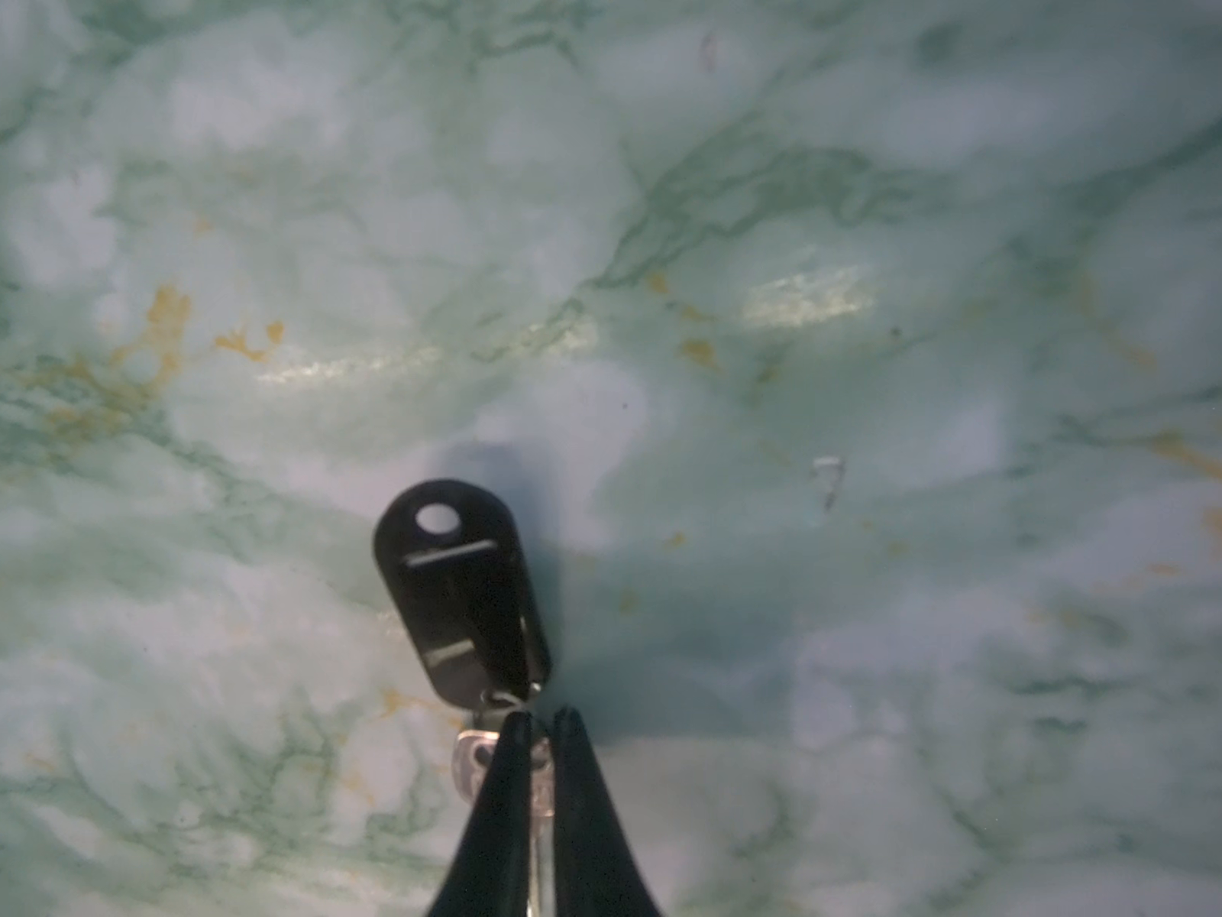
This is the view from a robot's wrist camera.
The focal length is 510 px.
Input: Check the length of the black oblong tag near (454, 568). Give it in cm. Tell me briefly.
Output: Measured along its longest side, the black oblong tag near (454, 568) is about 4.2 cm.
Input: Tell me the width of the black oblong tag near (454, 568) in the real world. Give it in cm. Tell me briefly.
Output: To fit around the black oblong tag near (454, 568), the fingers should spread 2.5 cm.
